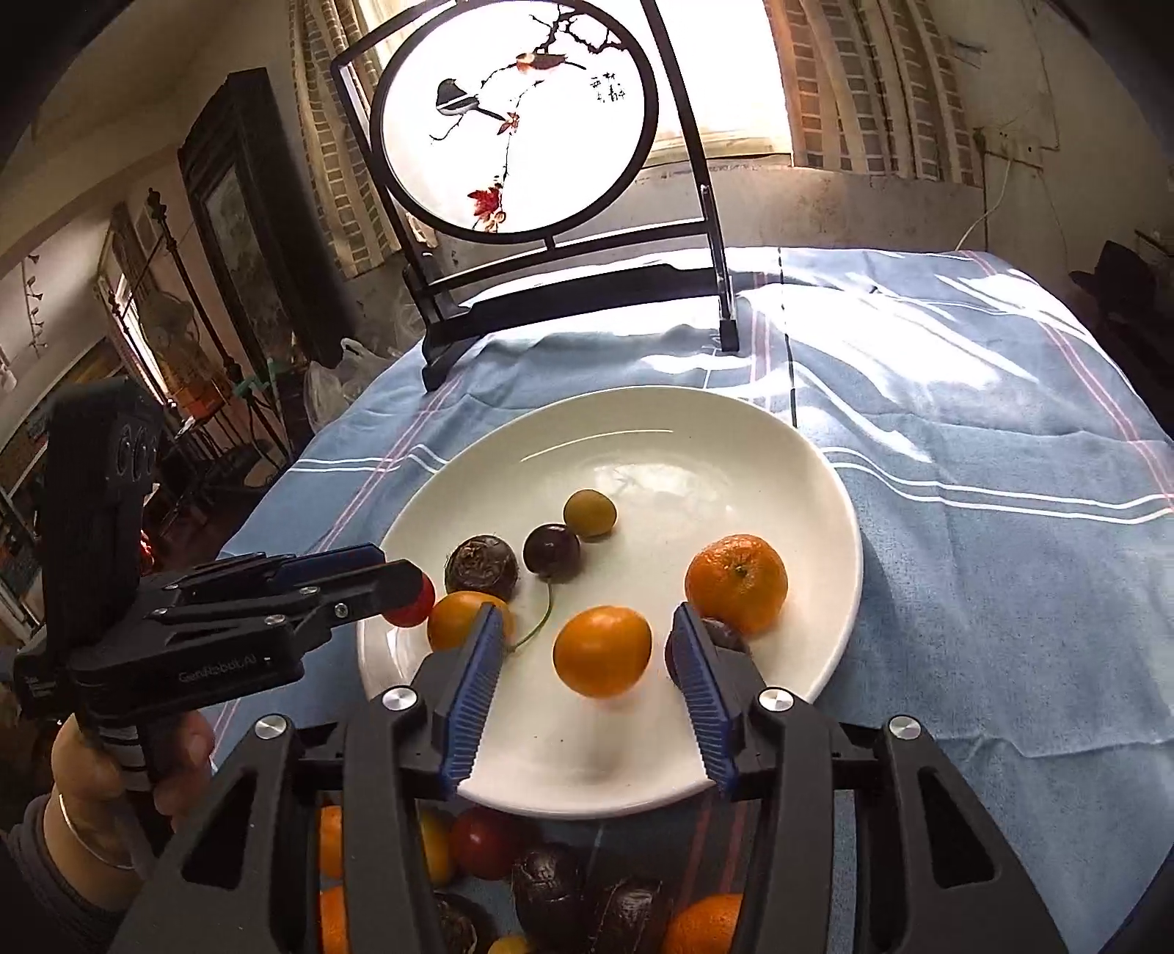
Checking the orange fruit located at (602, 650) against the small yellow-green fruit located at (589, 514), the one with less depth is the orange fruit.
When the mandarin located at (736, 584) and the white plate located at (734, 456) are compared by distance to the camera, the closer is the mandarin.
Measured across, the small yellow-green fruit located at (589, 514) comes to 0.029m.
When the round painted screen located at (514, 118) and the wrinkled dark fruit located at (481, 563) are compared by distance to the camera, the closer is the wrinkled dark fruit.
